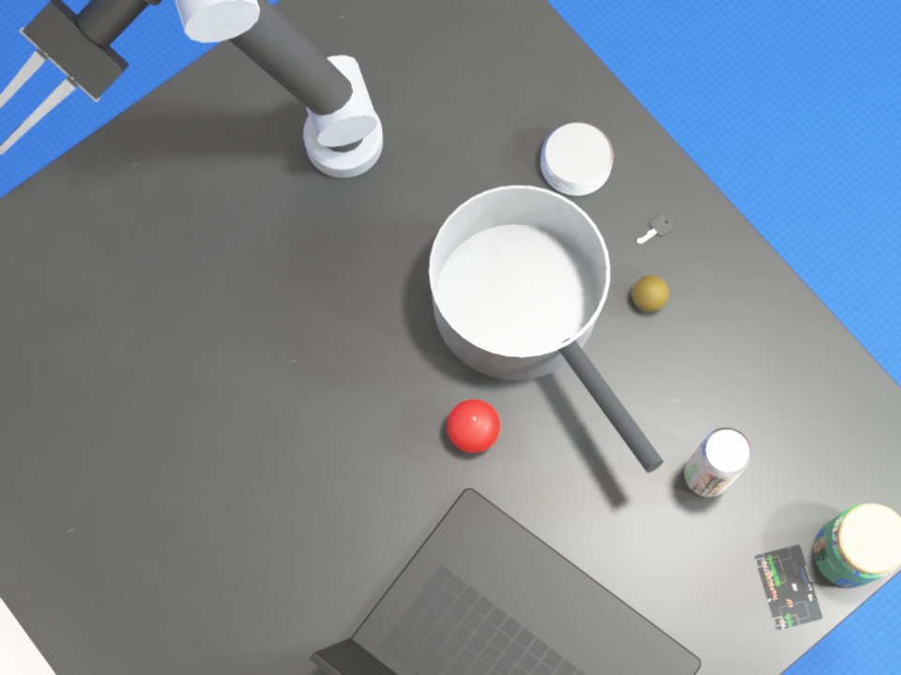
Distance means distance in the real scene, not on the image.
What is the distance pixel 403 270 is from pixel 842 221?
127.9 cm

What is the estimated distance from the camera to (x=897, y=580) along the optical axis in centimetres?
263.4

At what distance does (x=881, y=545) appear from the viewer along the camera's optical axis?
1.61m

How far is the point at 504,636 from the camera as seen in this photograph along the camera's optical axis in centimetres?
168.0

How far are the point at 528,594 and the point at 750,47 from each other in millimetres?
1558

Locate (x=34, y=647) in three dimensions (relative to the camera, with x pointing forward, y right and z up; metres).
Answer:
(1.680, -0.458, -0.342)

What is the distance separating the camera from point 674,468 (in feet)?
5.73

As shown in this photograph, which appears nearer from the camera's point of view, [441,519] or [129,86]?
[441,519]

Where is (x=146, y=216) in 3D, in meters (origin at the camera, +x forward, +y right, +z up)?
(1.829, -0.364, 0.146)

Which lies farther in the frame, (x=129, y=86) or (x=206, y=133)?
(x=129, y=86)

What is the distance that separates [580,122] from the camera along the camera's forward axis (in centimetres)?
182.8

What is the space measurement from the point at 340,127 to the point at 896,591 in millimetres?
1444

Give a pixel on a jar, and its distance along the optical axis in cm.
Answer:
(859, 546), 160.9 cm

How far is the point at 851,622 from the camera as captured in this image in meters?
2.62

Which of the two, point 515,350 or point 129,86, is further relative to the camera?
point 129,86

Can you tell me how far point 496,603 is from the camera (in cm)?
169.1

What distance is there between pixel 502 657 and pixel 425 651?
8.5cm

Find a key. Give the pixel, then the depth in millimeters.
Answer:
[658, 228], 1822 millimeters

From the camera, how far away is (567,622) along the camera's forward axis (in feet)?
5.53
